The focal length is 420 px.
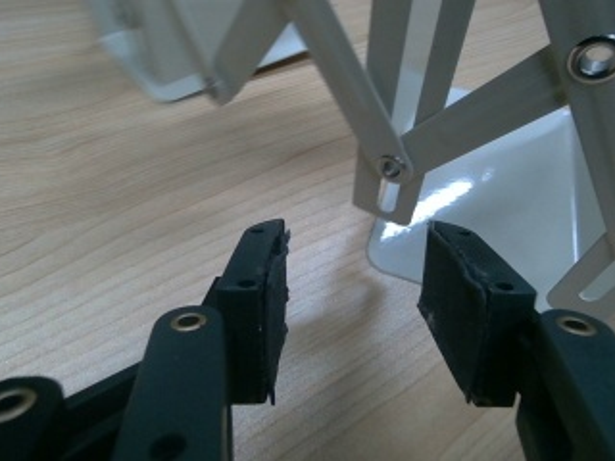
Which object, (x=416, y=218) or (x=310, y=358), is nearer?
(x=310, y=358)

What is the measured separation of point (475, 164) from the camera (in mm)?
210

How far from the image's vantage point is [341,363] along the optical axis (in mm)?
137

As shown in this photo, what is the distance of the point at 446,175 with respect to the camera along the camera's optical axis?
20.4 cm

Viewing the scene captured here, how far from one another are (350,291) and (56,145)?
15.2 cm

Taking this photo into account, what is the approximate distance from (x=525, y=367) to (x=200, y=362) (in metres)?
0.05

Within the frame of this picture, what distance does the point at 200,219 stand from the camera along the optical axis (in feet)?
0.57

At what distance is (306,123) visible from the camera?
225 mm

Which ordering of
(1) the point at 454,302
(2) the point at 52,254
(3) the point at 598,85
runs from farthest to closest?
(2) the point at 52,254, (1) the point at 454,302, (3) the point at 598,85

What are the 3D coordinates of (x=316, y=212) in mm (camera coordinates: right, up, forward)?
(4, 8, 181)

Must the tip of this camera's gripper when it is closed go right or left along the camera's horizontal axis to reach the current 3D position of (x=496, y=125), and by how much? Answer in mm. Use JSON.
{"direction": "right", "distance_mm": 31}

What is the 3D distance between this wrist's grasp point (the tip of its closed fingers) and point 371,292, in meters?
0.05

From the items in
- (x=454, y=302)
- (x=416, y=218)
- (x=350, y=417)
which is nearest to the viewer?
(x=454, y=302)

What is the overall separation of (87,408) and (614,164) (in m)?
0.09

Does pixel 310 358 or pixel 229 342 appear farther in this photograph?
pixel 310 358

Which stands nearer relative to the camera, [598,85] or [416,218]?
[598,85]

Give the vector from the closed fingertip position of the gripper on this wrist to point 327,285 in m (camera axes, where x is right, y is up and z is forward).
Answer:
(-0.004, -0.013, 0.044)

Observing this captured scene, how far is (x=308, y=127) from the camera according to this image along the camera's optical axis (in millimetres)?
223

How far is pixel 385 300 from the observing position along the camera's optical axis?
6.07 inches

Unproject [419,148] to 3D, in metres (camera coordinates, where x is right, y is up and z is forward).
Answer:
(0.029, 0.021, 0.107)

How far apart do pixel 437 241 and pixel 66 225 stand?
0.468 feet

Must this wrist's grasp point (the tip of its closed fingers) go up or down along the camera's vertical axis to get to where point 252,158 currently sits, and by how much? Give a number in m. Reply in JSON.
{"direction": "up", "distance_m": 0.042}

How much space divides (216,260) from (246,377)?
0.283 ft

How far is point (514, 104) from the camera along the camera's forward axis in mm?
88

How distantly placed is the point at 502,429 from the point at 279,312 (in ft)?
0.28

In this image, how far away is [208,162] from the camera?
19.7cm

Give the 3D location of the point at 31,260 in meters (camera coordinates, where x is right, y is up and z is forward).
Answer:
(-0.100, -0.011, 0.153)
